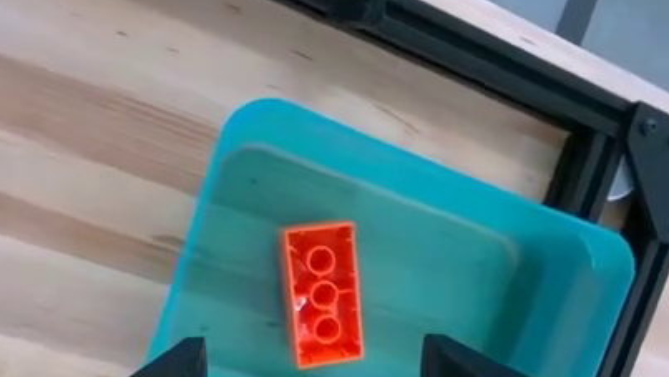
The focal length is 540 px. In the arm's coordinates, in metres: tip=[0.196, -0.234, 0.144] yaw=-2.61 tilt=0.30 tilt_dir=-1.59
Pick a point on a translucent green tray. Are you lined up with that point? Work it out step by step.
Translucent green tray: at (439, 273)
Where the gripper would land: (240, 269)
Error right in the picture ≈ 0.106 m
Error up in the picture ≈ -0.004 m
Picture right, in the arm's axes = (cos(yaw), sin(yaw)) = (cos(-2.61), sin(-2.61)) = (-0.862, -0.507)
Picture up, in the arm's axes = (-sin(yaw), cos(yaw)) = (0.507, -0.862)
Move = error right · picture right + error up · picture up = 0.106 · (-0.862, -0.507) + (-0.004) · (0.507, -0.862) = (-0.093, -0.050) m
Target = tip + move = (0.196, -0.234) + (-0.093, -0.050) = (0.103, -0.284) m
Distance to move = √((-0.093)² + (-0.050)²) = 0.106 m
Lined up (within 0.02 m)? 0.106 ≥ 0.02, so no
